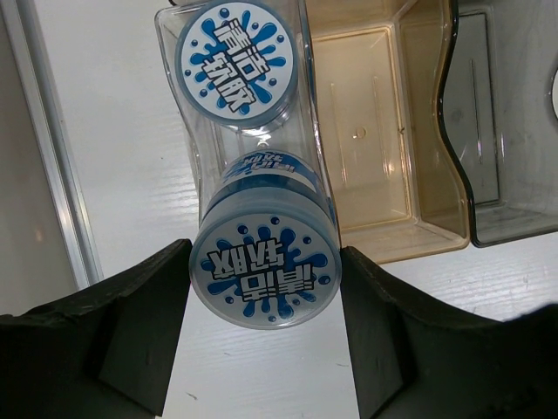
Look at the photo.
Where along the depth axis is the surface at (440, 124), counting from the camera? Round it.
8 inches
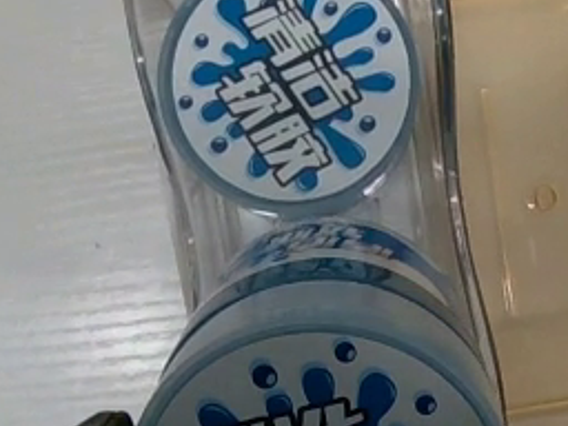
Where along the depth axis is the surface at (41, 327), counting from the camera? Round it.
11 inches
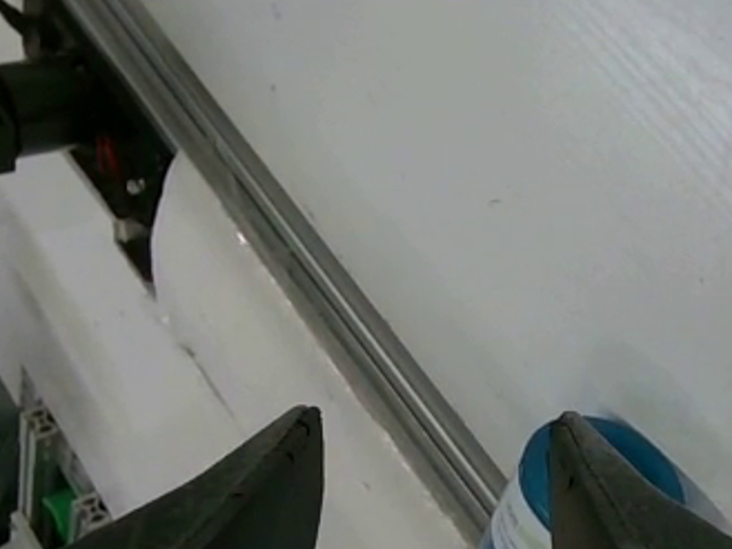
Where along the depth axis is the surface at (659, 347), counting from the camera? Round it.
13 inches
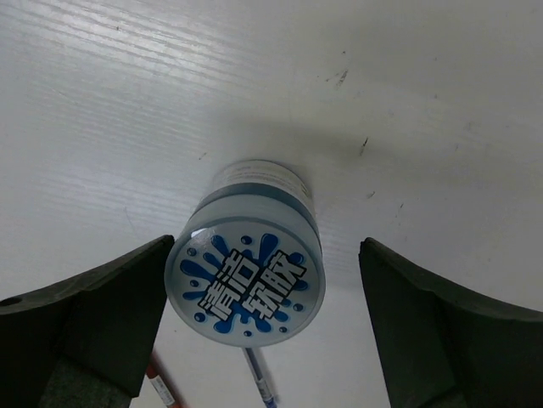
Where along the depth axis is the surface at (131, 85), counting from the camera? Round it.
7 inches
